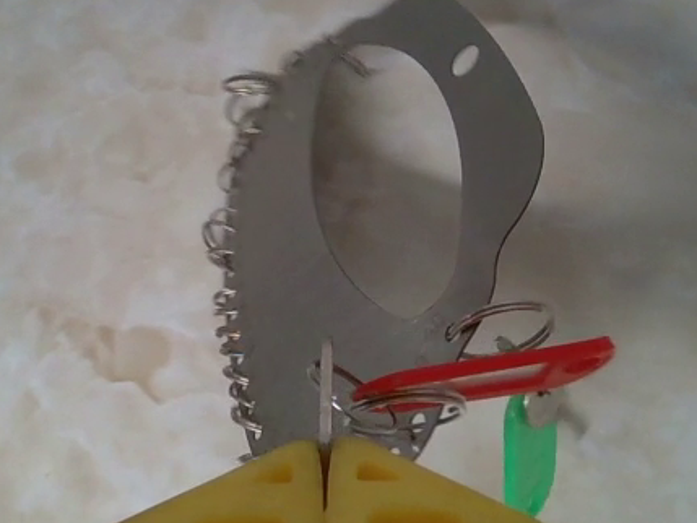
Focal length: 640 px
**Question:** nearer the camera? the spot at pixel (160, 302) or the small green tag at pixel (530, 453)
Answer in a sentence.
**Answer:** Of the spot at pixel (160, 302) and the small green tag at pixel (530, 453), the lower depth value goes to the small green tag at pixel (530, 453).

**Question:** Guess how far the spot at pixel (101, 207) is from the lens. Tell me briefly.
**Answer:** The spot at pixel (101, 207) sits 28.3 centimetres from the camera.

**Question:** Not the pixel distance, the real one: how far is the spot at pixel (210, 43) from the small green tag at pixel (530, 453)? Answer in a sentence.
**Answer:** In the real scene, the spot at pixel (210, 43) and the small green tag at pixel (530, 453) are separated by 21.0 centimetres, point to point.

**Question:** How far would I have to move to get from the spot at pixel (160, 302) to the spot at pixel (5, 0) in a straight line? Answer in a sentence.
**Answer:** The distance from the spot at pixel (160, 302) to the spot at pixel (5, 0) is 20.6 centimetres.

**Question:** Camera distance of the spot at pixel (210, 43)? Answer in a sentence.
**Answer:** Judging by eye, the spot at pixel (210, 43) is 27.8 centimetres from the camera.

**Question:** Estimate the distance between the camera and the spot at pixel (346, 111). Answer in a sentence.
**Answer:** The spot at pixel (346, 111) is at a depth of 24.7 centimetres.

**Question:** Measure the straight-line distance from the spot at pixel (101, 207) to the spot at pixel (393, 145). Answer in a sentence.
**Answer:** Between the spot at pixel (101, 207) and the spot at pixel (393, 145), the distance is 13.7 centimetres.

